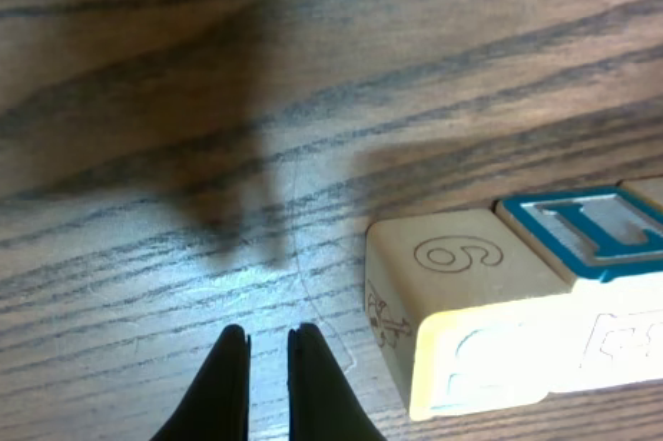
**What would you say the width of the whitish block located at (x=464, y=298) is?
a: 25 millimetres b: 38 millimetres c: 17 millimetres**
b

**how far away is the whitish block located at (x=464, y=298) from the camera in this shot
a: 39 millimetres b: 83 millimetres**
b

